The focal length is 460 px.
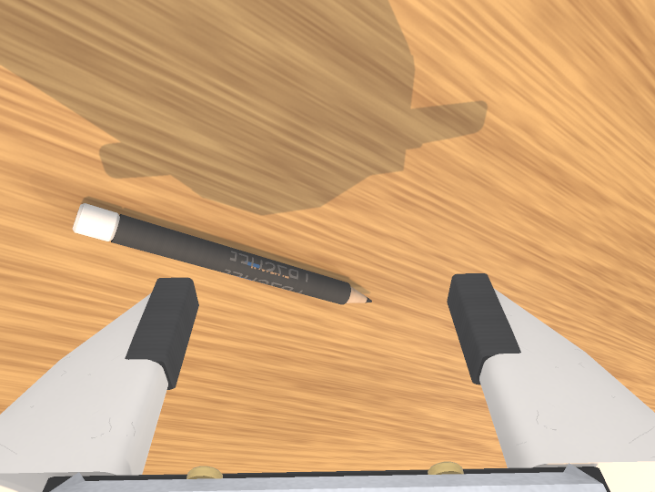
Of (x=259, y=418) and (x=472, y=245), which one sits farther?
(x=259, y=418)

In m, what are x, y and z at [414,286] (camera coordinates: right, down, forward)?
(0.043, 0.020, 0.226)

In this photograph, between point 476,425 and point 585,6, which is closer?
point 585,6

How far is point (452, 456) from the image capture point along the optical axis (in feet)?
1.182

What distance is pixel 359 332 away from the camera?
0.782 feet

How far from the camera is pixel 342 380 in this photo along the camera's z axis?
261 mm

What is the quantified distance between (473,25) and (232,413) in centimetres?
22.0

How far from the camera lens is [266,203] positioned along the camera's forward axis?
0.177 m

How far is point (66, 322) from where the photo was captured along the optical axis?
18.9 centimetres

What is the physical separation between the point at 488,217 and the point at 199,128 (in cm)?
13.1

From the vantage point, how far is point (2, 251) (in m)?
0.163

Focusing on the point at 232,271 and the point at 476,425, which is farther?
the point at 476,425

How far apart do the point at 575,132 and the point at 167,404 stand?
231 millimetres

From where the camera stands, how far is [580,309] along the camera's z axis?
0.899 ft

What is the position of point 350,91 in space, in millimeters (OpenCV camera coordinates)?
(8, -53, 157)

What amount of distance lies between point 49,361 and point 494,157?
0.209 metres

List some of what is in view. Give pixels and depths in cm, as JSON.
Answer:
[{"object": "pen", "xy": [210, 255], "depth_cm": 17.4}]

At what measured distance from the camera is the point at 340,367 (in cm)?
25.4
